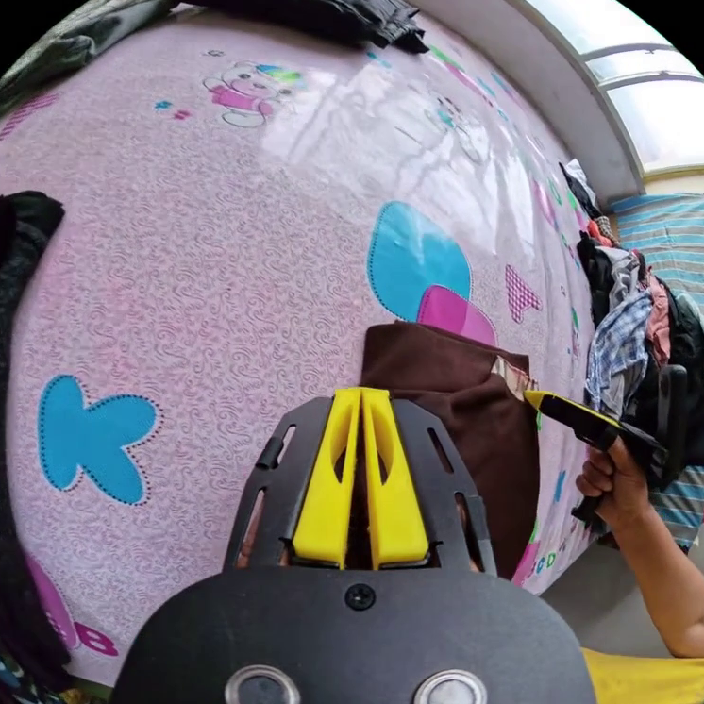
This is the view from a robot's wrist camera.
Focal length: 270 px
What is the distance between the camera and the surface at 202,327?
a: 17 cm
b: 8 cm
Answer: a
Check whether the distance from the camera to the surface at 404,547 is below 10 cm.
a: No
b: Yes
Answer: b
Is the surface at 360,327 nearer the camera than the surface at 295,500, or is it the reverse?
a: the surface at 295,500
b: the surface at 360,327
Answer: a
Any idea how far the surface at 360,327 is from the surface at 350,356?
a: 3 cm
b: 5 cm
Answer: a
What's the distance to the surface at 184,193 from the camera position?
a: 9 cm
b: 31 cm
c: 16 cm
Answer: c
Please report the distance between the lens and the surface at 350,356.
a: 22 cm
b: 9 cm
c: 14 cm
Answer: a
What's the camera depth reading for the surface at 158,502?
a: 2 cm
b: 13 cm
c: 4 cm
d: 7 cm
Answer: b
